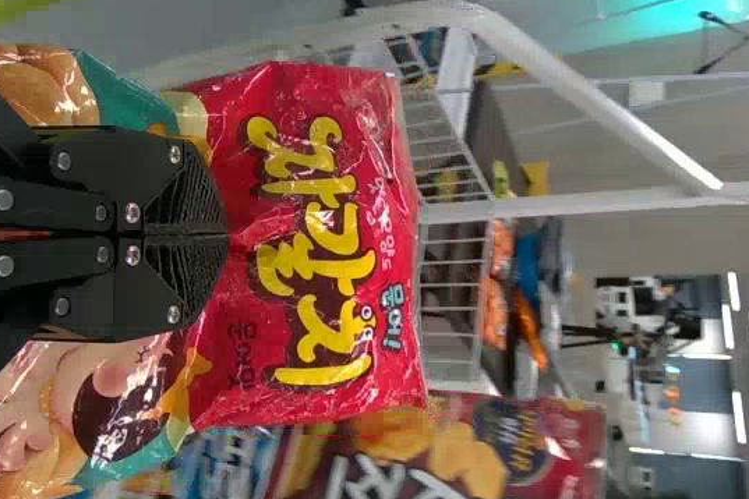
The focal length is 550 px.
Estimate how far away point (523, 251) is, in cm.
170.5
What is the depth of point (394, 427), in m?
0.412
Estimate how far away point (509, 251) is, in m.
1.576
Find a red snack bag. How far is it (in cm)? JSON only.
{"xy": [472, 481], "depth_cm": 40.2}
